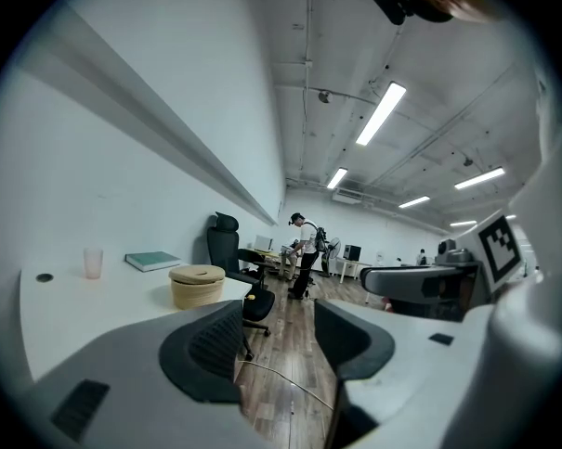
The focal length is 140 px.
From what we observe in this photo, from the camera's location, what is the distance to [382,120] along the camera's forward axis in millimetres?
1481

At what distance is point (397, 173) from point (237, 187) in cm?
442.5

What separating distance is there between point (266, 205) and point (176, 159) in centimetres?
209.0

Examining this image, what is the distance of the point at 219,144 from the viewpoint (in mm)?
876

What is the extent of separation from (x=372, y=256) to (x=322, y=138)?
4.773 m

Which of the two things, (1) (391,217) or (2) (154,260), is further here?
(1) (391,217)

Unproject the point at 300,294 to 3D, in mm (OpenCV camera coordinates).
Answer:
(370, 1314, 2431)

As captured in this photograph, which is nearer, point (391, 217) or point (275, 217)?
point (275, 217)

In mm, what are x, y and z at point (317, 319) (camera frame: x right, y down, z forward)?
(27, 69, 88)

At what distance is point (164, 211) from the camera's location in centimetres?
70.5

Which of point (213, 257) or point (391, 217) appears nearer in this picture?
point (213, 257)

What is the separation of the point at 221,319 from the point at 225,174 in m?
1.344

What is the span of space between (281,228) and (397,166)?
4296 millimetres

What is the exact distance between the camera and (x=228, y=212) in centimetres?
159.5

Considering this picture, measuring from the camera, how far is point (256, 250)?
2.425 meters

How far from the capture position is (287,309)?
194.3 centimetres

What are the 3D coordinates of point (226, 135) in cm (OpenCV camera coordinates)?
(-41.2, -67.8, 92.1)

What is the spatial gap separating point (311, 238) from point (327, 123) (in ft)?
7.591

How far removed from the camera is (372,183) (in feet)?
14.154

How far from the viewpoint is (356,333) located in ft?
0.159

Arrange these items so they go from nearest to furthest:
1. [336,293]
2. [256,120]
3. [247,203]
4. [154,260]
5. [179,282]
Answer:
[179,282] → [154,260] → [256,120] → [247,203] → [336,293]

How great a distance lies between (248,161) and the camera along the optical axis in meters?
1.464

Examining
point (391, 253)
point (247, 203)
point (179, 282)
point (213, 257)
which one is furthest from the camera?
point (391, 253)
